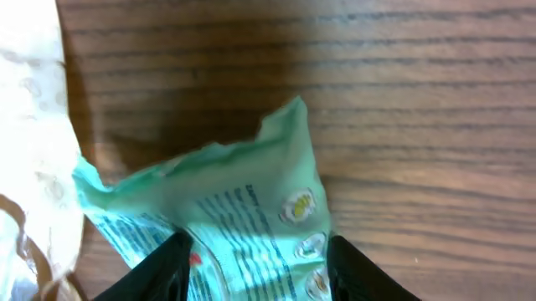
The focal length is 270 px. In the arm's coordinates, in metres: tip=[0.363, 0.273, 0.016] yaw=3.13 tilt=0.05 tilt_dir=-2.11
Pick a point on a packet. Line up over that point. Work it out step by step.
Packet: at (237, 192)
Spot straight below the gripper: (264, 214)
Gap right in the image ≈ -0.008 m
Gap up in the image ≈ 0.025 m
Image right, in the arm's axes = (cos(yaw), sin(yaw)) = (cos(3.13), sin(3.13)) = (-1.000, 0.012)
Image up, in the arm's axes = (-sin(yaw), cos(yaw)) = (-0.012, -1.000)
Move = gap right × image right + gap up × image up = -0.008 × (-1.000, 0.012) + 0.025 × (-0.012, -1.000) = (0.008, -0.025) m
New position = tip + move = (0.363, 0.273) + (0.008, -0.025) = (0.371, 0.248) m
Distance to move = √(0.008² + (-0.025)²) = 0.026 m
Lined up before moving (within 0.02 m)? 0.026 ≥ 0.02, so no
